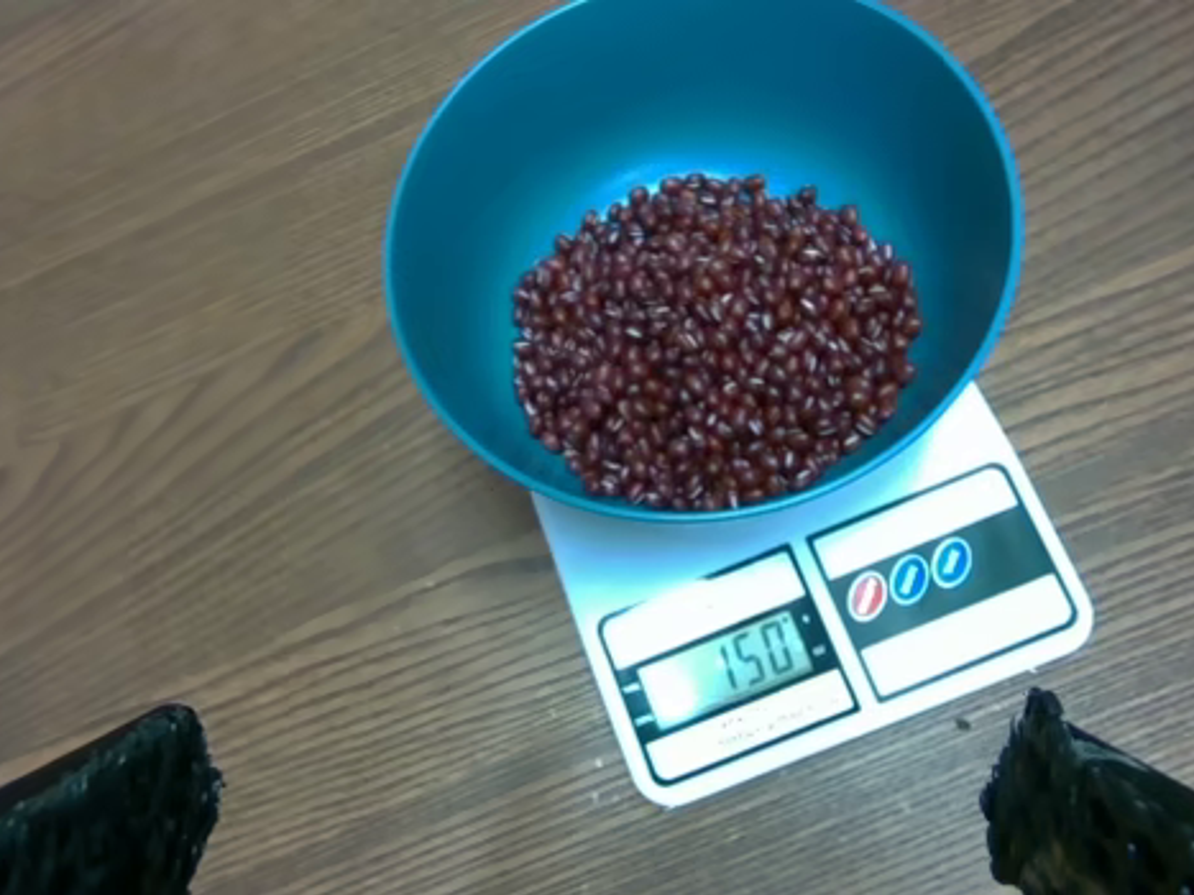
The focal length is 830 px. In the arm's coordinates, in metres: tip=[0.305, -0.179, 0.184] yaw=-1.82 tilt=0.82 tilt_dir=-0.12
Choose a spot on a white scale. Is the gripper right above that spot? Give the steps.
White scale: pixel (783, 627)
Going straight down, the gripper lands at: (690, 767)
Error right in the image ≈ 0.031 m
Error up in the image ≈ 0.042 m
Image right, in the arm's axes = (cos(yaw), sin(yaw)) = (cos(-1.82), sin(-1.82)) = (-0.247, -0.969)
Image up, in the arm's axes = (-sin(yaw), cos(yaw)) = (0.969, -0.247)
Move = error right × image right + error up × image up = 0.031 × (-0.247, -0.969) + 0.042 × (0.969, -0.247) = (0.033, -0.040) m
New position = tip + move = (0.305, -0.179) + (0.033, -0.040) = (0.338, -0.219) m
Length of the move = √(0.033² + (-0.040)²) = 0.052 m
Lined up (within 0.02 m)? 0.052 ≥ 0.02, so no
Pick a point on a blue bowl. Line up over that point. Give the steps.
Blue bowl: pixel (643, 90)
Going straight down, the gripper lands at: (690, 767)
Error right in the image ≈ -0.007 m
Error up in the image ≈ 0.210 m
Image right, in the arm's axes = (cos(yaw), sin(yaw)) = (cos(-1.82), sin(-1.82)) = (-0.247, -0.969)
Image up, in the arm's axes = (-sin(yaw), cos(yaw)) = (0.969, -0.247)
Move = error right × image right + error up × image up = -0.007 × (-0.247, -0.969) + 0.210 × (0.969, -0.247) = (0.205, -0.045) m
New position = tip + move = (0.305, -0.179) + (0.205, -0.045) = (0.510, -0.224) m
Length of the move = √(0.205² + (-0.045)²) = 0.210 m
Already lined up (within 0.02 m)? 0.210 ≥ 0.02, so no
